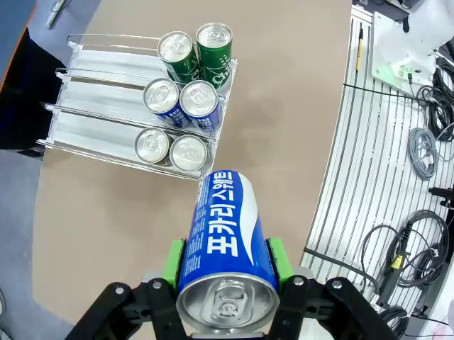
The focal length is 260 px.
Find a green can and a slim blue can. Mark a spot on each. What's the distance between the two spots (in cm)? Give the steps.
Green can: at (213, 35), depth: about 32.7 cm
Slim blue can: at (199, 98), depth: about 33.0 cm
Difference in the image plane: about 9.8 cm
Depth difference = 33.0 - 32.7 = 0.3 cm
Straight-line distance = sqrt(difference in the image plane^2 + depth difference^2) = sqrt(9.8^2 + 0.3^2) = 9.8 cm
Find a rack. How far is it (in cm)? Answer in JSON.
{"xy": [100, 111], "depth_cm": 46.7}
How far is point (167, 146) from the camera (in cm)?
34.7
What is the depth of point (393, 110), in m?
0.606
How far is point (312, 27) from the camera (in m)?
0.473
